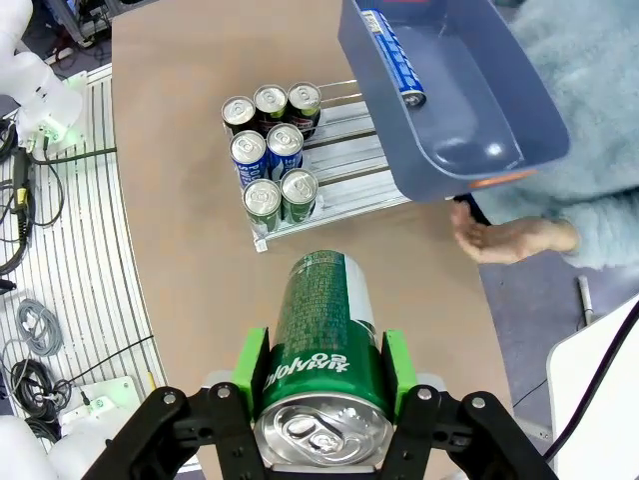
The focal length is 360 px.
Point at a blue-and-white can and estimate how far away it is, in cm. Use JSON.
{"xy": [285, 140], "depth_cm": 49.1}
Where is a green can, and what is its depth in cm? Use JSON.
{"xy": [298, 185], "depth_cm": 48.2}
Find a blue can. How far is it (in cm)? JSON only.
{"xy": [250, 155], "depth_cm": 48.1}
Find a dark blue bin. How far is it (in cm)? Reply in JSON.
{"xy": [489, 122], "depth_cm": 42.4}
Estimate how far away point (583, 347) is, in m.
0.63
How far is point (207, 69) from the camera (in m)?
0.65
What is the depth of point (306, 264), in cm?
19.4
